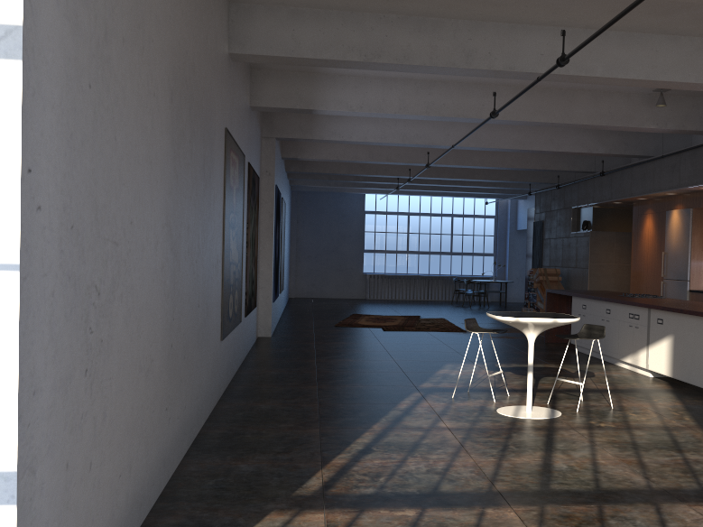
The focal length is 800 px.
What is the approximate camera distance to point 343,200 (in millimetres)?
27214

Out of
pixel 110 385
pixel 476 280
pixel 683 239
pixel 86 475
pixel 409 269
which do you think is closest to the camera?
pixel 86 475

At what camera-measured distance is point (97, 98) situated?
3336 millimetres

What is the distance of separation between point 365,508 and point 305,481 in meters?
0.68

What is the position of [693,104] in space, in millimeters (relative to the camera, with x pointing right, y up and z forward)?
(5054, 2365, 11473)

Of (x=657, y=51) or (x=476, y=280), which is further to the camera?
(x=476, y=280)

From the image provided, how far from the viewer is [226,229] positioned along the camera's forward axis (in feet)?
27.3

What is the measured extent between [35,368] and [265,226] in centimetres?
1155

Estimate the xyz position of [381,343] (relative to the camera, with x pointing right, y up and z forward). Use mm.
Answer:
(507, -1348, 13462)

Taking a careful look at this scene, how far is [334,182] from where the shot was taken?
931 inches

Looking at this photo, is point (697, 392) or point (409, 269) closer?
point (697, 392)

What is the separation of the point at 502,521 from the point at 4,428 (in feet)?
9.31

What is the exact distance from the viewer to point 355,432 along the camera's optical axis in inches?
261

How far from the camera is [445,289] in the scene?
27.2m

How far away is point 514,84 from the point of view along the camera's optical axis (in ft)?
37.0

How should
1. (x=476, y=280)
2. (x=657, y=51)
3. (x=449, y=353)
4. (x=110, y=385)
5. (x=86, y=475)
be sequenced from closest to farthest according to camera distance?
(x=86, y=475), (x=110, y=385), (x=657, y=51), (x=449, y=353), (x=476, y=280)

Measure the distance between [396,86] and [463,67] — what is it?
297 centimetres

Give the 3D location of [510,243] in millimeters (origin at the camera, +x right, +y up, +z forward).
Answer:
(5458, 700, 27136)

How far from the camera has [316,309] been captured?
21289 millimetres

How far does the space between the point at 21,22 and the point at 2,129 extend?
322mm

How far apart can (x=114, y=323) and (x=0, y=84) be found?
4.71ft

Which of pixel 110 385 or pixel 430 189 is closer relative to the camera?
pixel 110 385

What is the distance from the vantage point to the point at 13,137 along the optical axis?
97.8 inches
